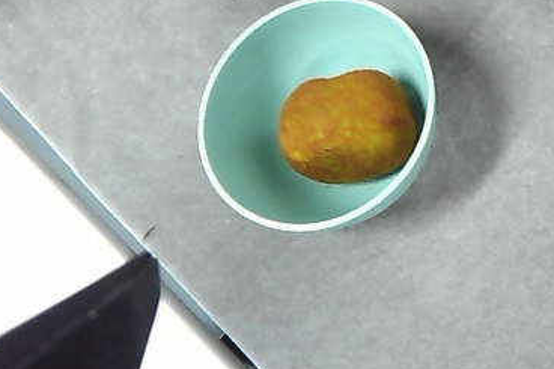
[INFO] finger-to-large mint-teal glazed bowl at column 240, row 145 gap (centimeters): 24.0
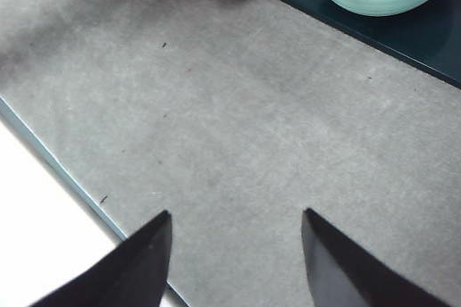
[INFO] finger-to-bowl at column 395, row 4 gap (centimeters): 23.6
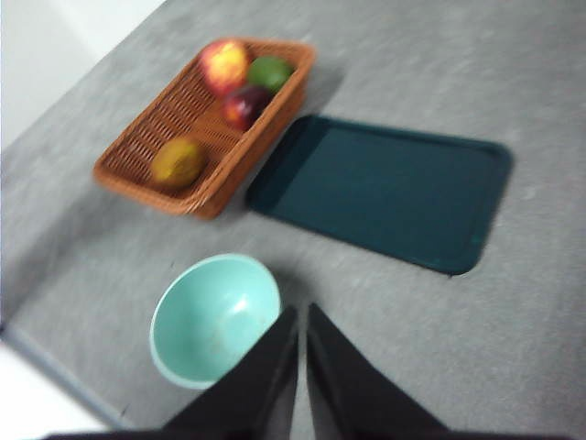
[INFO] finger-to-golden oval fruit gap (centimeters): 41.6
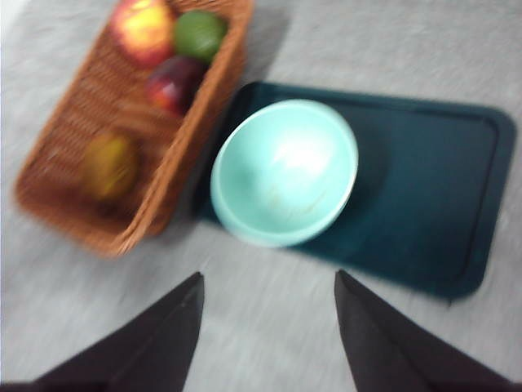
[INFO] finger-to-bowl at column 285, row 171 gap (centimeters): 23.9
